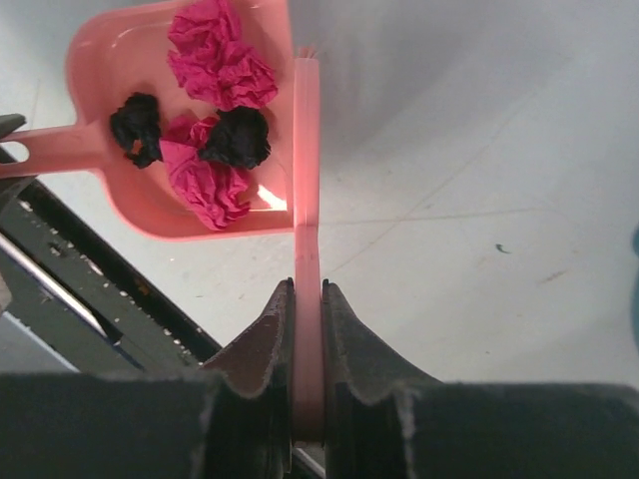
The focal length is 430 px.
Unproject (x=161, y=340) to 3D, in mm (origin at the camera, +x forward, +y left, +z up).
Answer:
(411, 152, -97)

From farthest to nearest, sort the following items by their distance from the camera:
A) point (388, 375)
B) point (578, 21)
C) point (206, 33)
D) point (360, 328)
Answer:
point (578, 21) → point (206, 33) → point (360, 328) → point (388, 375)

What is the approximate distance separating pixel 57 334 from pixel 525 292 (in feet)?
1.428

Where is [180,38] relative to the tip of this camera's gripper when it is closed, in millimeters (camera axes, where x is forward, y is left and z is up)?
(75, 70, 123)

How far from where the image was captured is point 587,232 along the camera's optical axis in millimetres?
308

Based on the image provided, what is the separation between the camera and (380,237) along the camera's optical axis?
33.4 centimetres

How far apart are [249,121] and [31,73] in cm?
19.7

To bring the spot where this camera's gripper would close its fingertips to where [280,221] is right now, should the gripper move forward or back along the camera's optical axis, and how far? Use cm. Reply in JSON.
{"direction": "forward", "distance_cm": 13.3}

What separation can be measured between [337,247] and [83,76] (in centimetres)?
20.6

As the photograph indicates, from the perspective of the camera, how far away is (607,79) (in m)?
0.266

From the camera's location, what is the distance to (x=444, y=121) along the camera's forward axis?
290mm

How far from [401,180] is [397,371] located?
0.823ft

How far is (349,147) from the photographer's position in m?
0.307

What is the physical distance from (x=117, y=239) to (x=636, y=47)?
0.399 metres

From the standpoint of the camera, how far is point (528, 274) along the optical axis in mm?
329

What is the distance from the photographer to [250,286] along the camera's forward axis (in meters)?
0.372

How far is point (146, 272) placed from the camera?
38.1 cm

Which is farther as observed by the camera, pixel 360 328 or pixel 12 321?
pixel 12 321

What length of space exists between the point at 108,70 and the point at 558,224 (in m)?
0.315

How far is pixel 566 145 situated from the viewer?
11.25 inches

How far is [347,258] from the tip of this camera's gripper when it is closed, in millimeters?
198

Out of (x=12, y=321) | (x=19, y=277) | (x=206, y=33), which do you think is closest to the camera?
(x=206, y=33)

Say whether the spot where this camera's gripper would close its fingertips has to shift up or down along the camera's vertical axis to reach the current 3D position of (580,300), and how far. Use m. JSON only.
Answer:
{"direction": "down", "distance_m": 0.031}

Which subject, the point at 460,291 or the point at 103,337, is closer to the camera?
the point at 460,291

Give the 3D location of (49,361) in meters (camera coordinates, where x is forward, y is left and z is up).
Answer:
(0.445, 0.284, -0.129)

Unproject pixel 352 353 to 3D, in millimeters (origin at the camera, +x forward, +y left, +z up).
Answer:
(84, -6, -22)

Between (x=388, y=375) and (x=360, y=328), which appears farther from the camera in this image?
(x=360, y=328)
